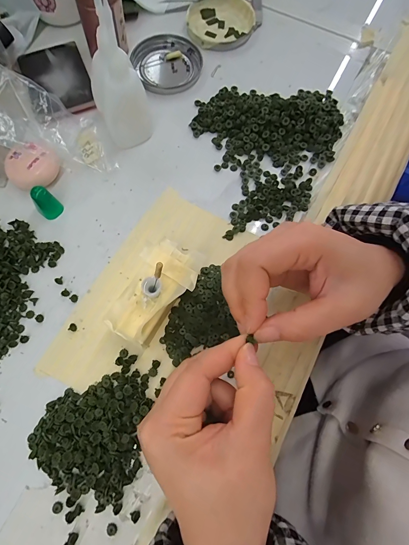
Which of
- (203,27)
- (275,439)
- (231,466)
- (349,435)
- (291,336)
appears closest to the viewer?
(231,466)

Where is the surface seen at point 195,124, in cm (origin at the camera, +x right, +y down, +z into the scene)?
(-1.1, -15.5, 31.2)

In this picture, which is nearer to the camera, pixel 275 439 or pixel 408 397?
pixel 275 439

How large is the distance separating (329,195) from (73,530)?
350mm

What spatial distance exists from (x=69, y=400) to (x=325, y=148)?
336mm

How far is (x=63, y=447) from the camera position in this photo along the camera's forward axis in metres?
0.20

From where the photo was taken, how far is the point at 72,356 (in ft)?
0.75

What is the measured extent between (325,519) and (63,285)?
12.85 inches

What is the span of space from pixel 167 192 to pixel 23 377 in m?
0.21

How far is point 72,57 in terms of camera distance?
1.067 ft

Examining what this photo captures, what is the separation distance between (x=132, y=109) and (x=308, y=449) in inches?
15.51

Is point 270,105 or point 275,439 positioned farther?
point 270,105

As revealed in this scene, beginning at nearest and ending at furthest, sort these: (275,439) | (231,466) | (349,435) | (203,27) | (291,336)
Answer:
(231,466)
(291,336)
(275,439)
(349,435)
(203,27)

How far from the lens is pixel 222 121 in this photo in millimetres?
311

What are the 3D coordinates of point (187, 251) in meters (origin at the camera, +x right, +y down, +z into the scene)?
(-0.017, -0.019, 0.268)

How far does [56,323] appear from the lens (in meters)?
0.23

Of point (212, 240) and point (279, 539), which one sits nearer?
point (279, 539)

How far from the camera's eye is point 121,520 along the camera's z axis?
194 millimetres

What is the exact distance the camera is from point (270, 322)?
7.09 inches

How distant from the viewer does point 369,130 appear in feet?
1.07

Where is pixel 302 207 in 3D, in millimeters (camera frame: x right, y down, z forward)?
(92, -62, 293)

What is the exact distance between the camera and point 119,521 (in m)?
0.19

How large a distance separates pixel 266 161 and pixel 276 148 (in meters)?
0.02
